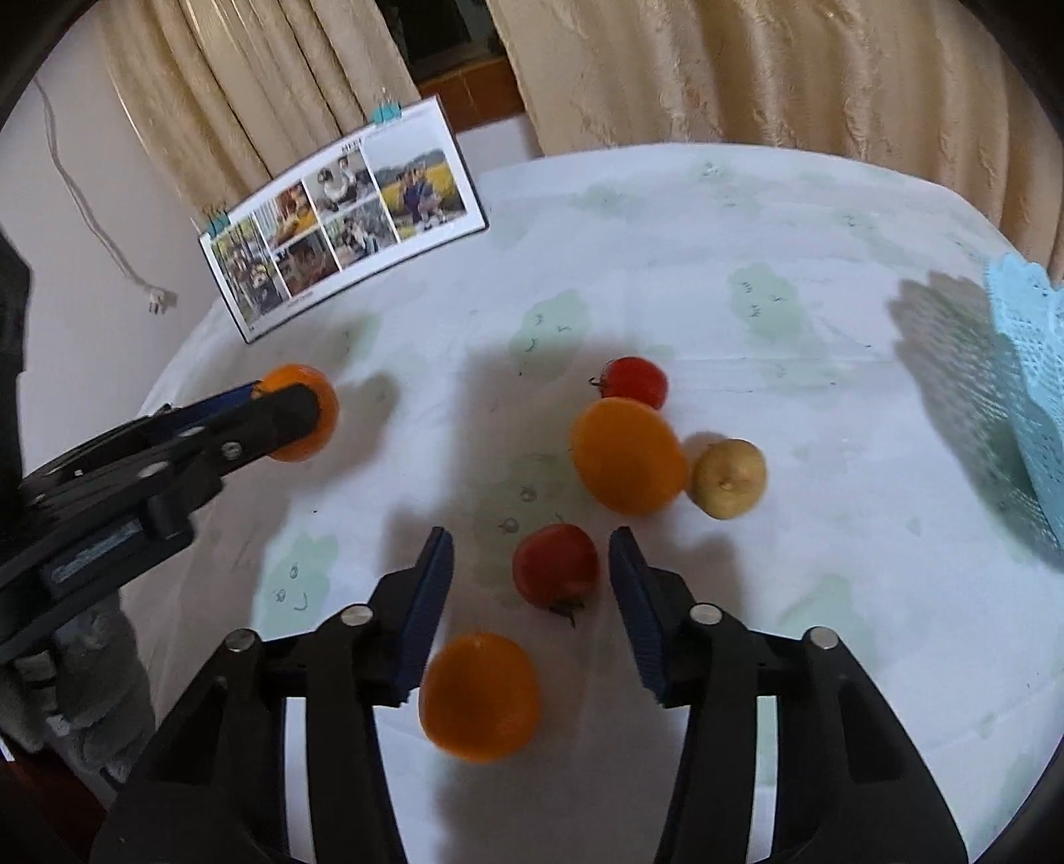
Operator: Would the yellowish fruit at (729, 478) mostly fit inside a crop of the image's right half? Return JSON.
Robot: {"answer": "yes"}
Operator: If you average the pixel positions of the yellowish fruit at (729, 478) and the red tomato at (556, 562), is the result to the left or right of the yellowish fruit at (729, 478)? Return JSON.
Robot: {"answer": "left"}
